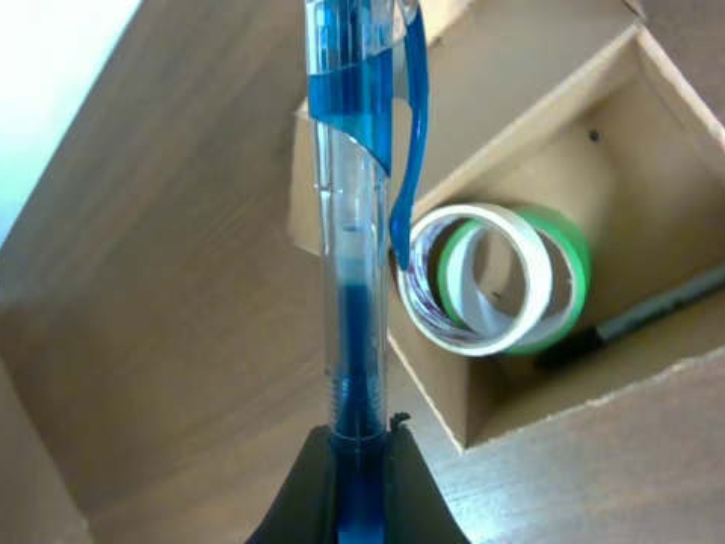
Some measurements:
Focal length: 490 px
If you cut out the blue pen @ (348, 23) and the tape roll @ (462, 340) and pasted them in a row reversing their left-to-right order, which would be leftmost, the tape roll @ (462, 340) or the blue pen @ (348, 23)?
the tape roll
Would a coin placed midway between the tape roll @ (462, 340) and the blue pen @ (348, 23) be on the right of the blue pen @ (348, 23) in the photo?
yes
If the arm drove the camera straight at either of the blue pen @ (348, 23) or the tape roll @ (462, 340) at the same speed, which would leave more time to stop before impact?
the tape roll
